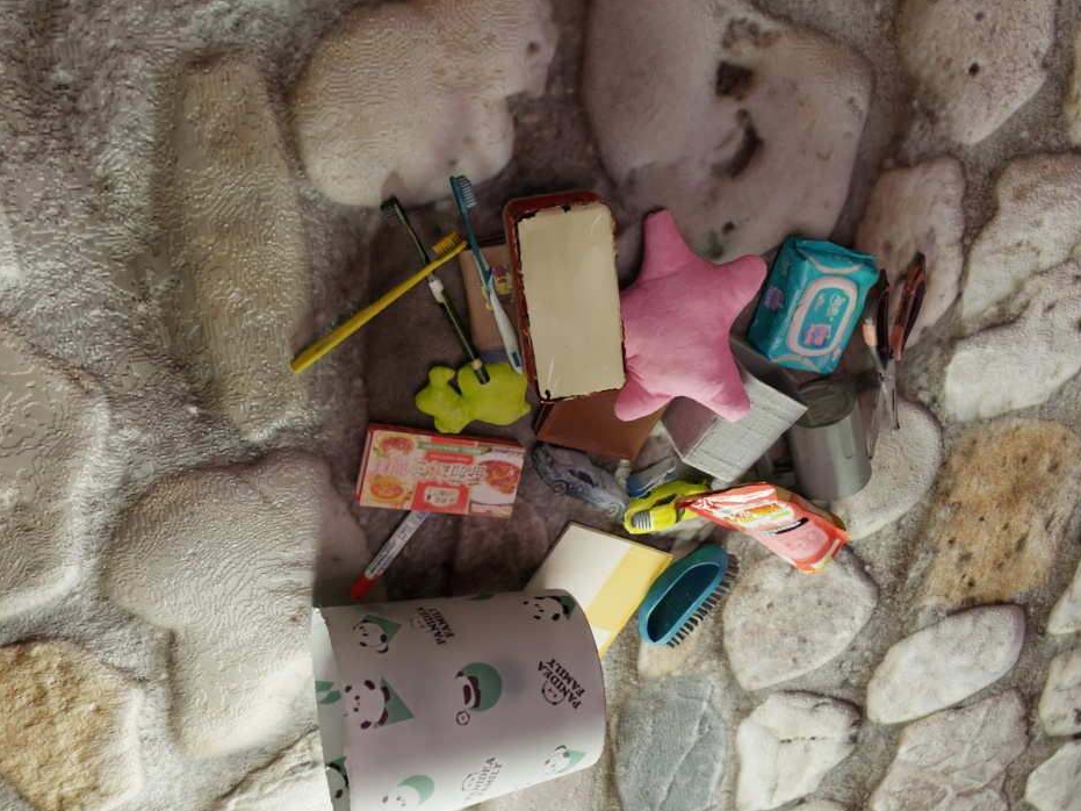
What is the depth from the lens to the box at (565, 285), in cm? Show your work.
Opposite edges: (555, 193), (584, 397)
Real span parallel to the image plane ≈ 17.3 cm
Span in the image = √((584 - 555)² + (397 - 193)²) = 206 px
Focal length ≈ 1070 px
Distance from the camera = focal length · real span / span in the image = 1070 · 17.3 / 206 = 89.9 cm
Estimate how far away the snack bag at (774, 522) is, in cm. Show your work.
Opposite edges: (683, 497), (823, 570)
Real span parallel to the image plane ≈ 16.9 cm
Span in the image = √((823 - 683)² + (570 - 497)²) = 158 px
Distance from the camera = focal length · real span / span in the image = 1070 · 16.9 / 158 = 114.4 cm
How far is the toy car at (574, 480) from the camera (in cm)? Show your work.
Opposite edges: (531, 457), (629, 499)
Real span parallel to the image plane ≈ 10.7 cm
Span in the image = √((629 - 531)² + (499 - 457)²) = 107 px
Distance from the camera = focal length · real span / span in the image = 1070 · 10.7 / 107 = 107.0 cm
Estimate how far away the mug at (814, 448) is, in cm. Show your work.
Opposite edges: (820, 379), (820, 503)
Real span parallel to the image plane ≈ 13.3 cm
Span in the image = 503 - 379 = 124 px
Distance from the camera = focal length · real span / span in the image = 1070 · 13.3 / 124 = 114.8 cm
